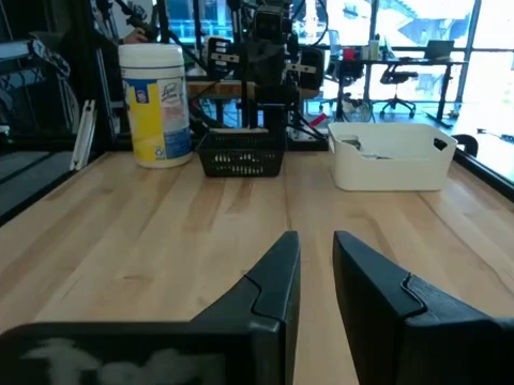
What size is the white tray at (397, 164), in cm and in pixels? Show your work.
Physical size: about 18.4 cm
Edge pixels: (333, 157), (452, 157)
Size in pixels = 452 - 333 = 119 px
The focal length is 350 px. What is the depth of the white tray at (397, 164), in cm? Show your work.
Distance from the camera = focal length * physical size / size in pixels = 350 * 18.4 / 119 = 54.1 cm
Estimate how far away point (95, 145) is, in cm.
72.6
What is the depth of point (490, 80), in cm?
421.5
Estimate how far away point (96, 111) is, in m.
0.707
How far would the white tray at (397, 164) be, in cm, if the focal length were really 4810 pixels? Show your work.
Distance from the camera = focal length * physical size / size in pixels = 4810 * 18.4 / 119 = 743.7 cm
